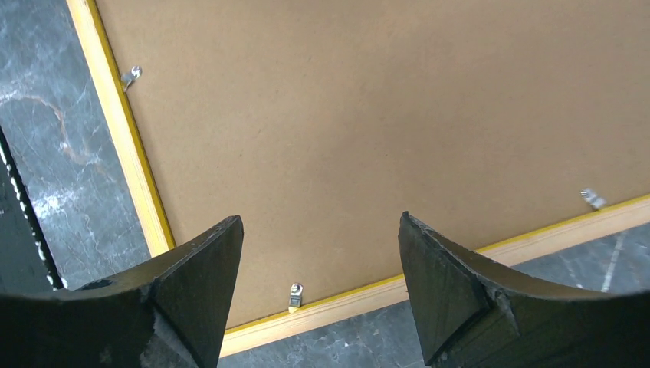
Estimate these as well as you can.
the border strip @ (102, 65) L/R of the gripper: left
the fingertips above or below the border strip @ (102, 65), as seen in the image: below
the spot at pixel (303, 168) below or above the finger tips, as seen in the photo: above
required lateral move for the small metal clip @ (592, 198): right
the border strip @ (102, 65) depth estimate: 23.8 centimeters
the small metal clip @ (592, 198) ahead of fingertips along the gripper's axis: 5.5 centimeters
